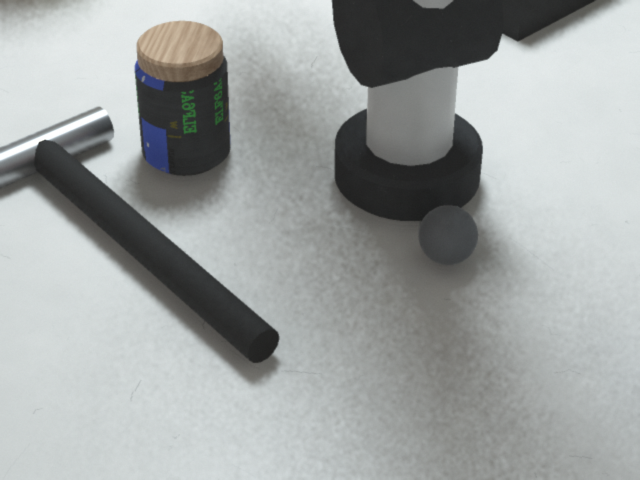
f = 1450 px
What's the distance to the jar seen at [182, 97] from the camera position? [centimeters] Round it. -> 100 cm
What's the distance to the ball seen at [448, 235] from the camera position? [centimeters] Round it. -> 95 cm
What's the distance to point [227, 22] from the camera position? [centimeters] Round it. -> 121 cm
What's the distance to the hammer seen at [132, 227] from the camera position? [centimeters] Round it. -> 96 cm
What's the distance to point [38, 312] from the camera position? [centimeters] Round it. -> 94 cm
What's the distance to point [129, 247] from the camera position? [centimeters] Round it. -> 96 cm
